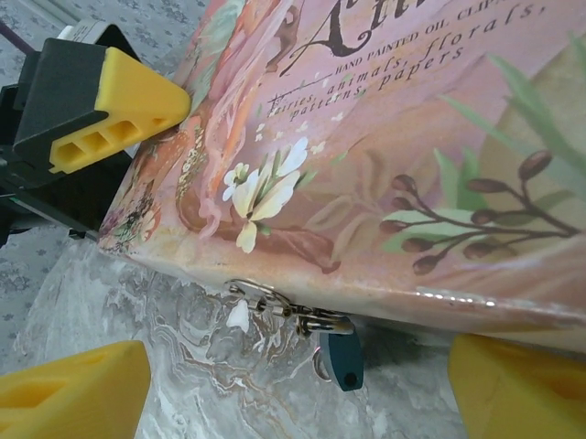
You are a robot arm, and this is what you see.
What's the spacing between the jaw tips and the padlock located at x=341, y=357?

Around 3.3 cm to the padlock located at x=341, y=357.

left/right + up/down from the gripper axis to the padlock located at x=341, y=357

Shift 1.5 cm to the right and 2.2 cm down.

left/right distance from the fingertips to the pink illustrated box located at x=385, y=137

1.6 cm to the right, approximately.

